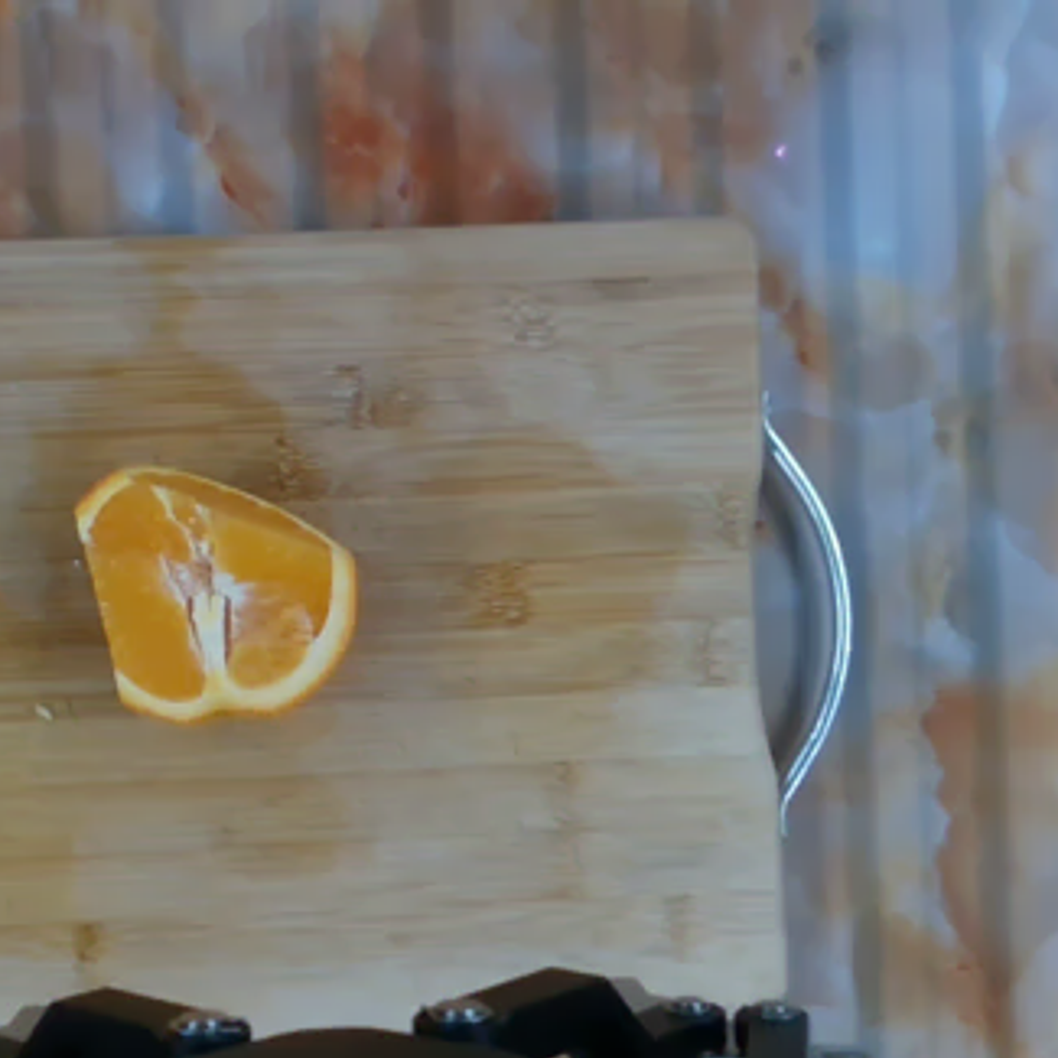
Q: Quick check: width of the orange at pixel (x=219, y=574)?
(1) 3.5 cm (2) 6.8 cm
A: 2
